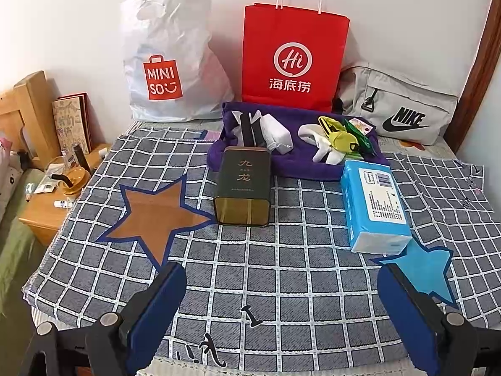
need width of the dark tea tin
(in meters) Number only.
0.078
Say which is more distant from the camera: the grey Nike pouch or the purple tray.
grey Nike pouch
If you measured from the camera, would the blue tissue pack or the red paper bag seen at (292,61) be closer?
blue tissue pack
Identify whichever of the white Miniso bag seen at (169,59) and the checked tablecloth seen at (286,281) lies farther from the camera.
white Miniso bag
